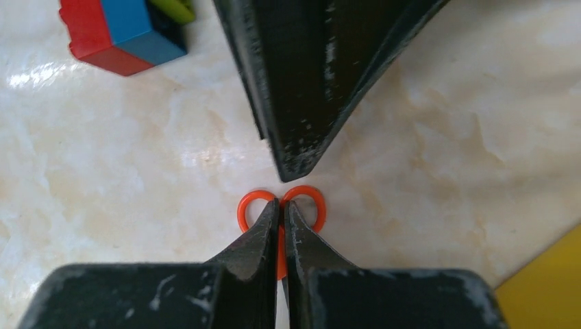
far object point (381,145) vs point (49,246): point (49,246)
estimated depth of point (223,119): 155 mm
point (537,281) range from camera: 123 mm
point (361,197) z-depth: 147 mm
point (219,153) depth (from camera): 156 mm
depth reading for point (561,293): 110 mm
